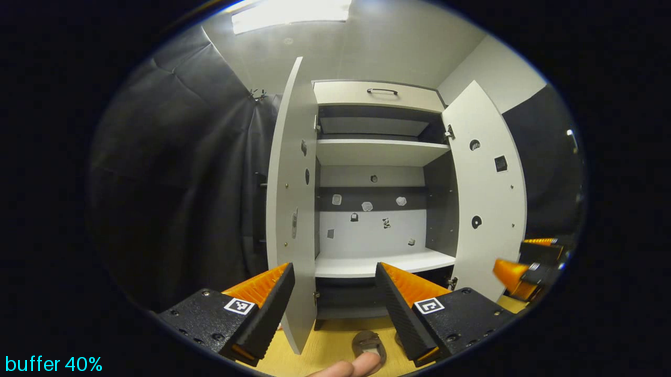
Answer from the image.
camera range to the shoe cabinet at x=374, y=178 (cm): 70.2
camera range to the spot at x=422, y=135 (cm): 66.6
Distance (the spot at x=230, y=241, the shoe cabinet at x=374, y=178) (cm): 71.1
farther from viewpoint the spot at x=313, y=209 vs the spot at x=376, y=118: spot at x=376, y=118
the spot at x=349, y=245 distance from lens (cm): 67.0
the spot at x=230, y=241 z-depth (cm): 60.4
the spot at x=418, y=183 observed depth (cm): 69.7
